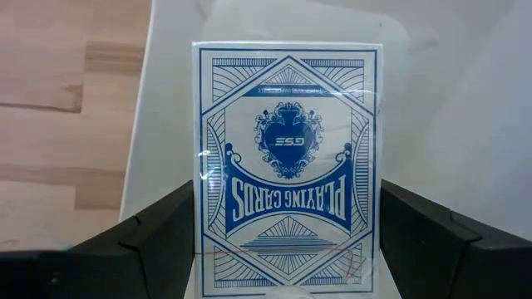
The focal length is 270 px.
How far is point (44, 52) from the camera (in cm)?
15.9
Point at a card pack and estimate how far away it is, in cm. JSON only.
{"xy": [289, 161], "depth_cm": 9.3}
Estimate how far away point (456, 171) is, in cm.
15.3
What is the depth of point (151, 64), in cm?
15.9
